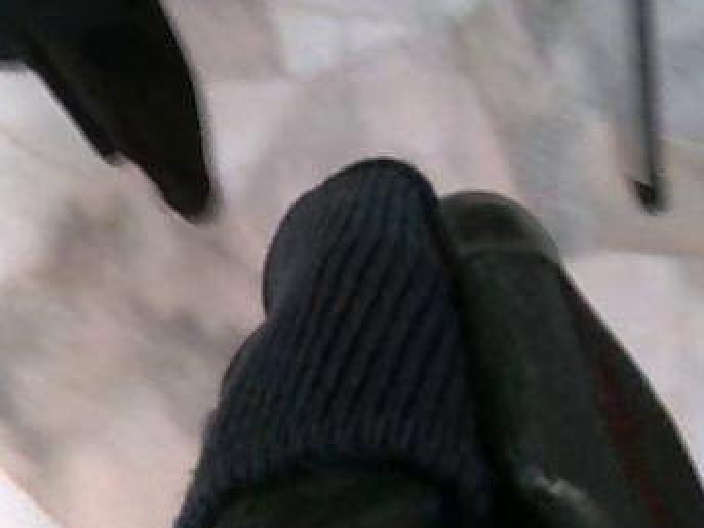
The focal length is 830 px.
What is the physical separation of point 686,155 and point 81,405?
0.648 m

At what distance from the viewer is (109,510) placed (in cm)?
73.4

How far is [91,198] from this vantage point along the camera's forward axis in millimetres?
876

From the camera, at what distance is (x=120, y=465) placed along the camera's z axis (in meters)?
0.751

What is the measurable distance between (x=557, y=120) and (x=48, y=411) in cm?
58.9

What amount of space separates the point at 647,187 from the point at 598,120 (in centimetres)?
9.7

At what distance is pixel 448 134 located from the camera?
87.8 cm

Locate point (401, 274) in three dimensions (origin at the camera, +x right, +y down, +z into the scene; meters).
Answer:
(0.004, 0.001, 0.067)

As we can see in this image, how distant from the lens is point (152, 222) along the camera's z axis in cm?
85.6

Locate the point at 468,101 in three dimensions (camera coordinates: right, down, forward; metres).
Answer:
(0.124, -0.172, 0.894)

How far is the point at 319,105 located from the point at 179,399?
0.349 meters

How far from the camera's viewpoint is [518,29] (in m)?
0.930

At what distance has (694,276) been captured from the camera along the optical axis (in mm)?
808

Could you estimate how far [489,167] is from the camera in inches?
33.81

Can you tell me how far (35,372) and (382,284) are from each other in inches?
31.55

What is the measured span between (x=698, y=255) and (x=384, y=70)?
0.375m

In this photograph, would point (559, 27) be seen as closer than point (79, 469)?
No

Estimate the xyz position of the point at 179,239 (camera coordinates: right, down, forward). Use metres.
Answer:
(-0.176, -0.025, 0.846)

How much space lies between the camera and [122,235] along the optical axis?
2.800 ft
